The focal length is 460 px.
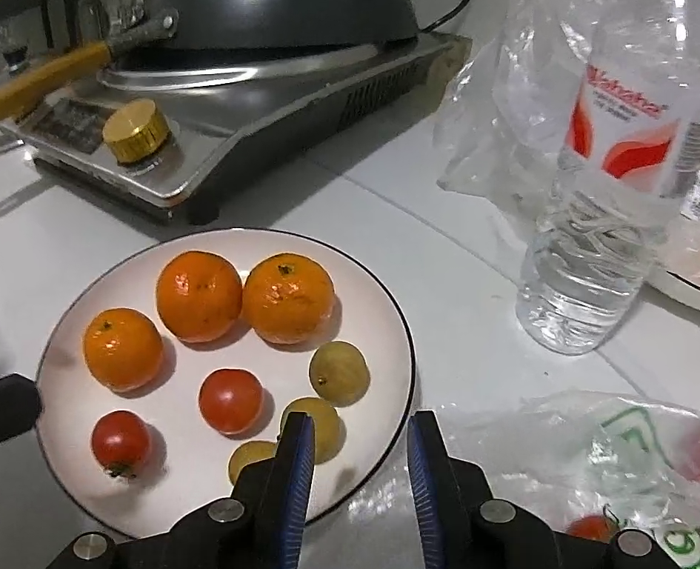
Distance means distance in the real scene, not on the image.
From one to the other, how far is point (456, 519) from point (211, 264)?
16.9 cm

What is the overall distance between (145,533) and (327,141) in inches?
14.09

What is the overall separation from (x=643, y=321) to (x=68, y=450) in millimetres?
335

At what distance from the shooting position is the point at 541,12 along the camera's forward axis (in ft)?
0.743

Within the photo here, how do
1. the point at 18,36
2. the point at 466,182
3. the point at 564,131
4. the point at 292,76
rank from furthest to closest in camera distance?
the point at 18,36 > the point at 466,182 > the point at 292,76 > the point at 564,131

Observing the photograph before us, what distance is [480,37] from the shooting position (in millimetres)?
490

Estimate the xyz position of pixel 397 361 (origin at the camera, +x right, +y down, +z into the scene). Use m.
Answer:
(0.021, 0.033, 0.197)

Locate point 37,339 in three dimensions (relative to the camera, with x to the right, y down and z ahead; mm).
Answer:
(-192, 32, 231)

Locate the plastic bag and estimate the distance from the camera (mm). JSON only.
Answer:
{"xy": [699, 487], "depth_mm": 136}

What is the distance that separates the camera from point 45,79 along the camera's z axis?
0.289m

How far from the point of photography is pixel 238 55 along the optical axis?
33.1 centimetres

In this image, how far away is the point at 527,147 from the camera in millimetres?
268

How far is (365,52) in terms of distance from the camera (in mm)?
358

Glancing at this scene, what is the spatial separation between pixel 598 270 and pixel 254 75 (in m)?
0.268

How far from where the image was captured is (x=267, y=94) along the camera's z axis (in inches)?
11.50

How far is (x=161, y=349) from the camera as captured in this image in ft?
0.663

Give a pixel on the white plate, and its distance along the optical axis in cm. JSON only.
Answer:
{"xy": [366, 294], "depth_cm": 22.8}

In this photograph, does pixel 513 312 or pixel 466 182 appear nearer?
pixel 513 312

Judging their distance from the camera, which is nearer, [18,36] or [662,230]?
[662,230]
